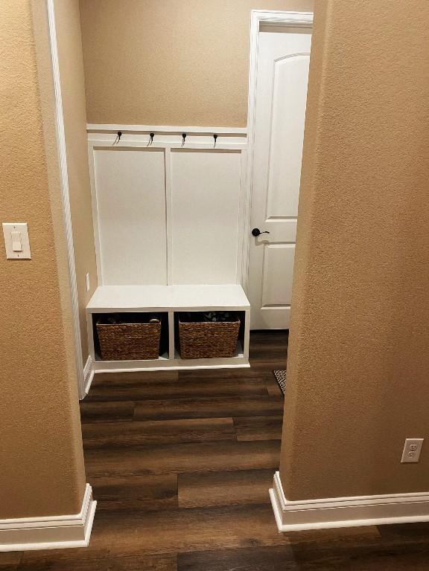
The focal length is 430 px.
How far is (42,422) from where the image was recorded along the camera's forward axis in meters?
1.60

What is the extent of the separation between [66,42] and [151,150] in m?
0.84

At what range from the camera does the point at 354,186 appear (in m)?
1.42

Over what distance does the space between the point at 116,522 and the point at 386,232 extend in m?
1.61

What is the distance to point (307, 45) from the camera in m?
3.07

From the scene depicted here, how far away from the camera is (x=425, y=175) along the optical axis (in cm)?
143

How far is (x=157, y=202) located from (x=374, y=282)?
1985 millimetres

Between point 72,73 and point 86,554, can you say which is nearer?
point 86,554

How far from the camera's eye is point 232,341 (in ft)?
10.0

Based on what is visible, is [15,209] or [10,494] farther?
[10,494]

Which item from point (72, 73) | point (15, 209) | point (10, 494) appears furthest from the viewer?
point (72, 73)

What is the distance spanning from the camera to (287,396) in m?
1.77

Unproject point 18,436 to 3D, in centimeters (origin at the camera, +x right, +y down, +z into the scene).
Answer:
(-73, 57, 161)

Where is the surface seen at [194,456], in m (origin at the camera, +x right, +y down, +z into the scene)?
(-0.10, 0.89, 2.23)

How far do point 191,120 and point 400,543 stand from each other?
2.72 meters

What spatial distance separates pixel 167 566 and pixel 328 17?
6.49 ft

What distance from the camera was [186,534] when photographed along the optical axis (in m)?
1.79

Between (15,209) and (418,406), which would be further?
(418,406)

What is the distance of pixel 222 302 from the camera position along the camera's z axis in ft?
9.98

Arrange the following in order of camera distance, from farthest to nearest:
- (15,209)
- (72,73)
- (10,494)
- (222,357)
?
1. (222,357)
2. (72,73)
3. (10,494)
4. (15,209)

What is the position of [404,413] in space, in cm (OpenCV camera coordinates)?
(77, 52, 173)

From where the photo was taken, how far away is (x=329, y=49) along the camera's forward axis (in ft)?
4.22

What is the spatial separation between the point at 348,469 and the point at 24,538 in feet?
4.41
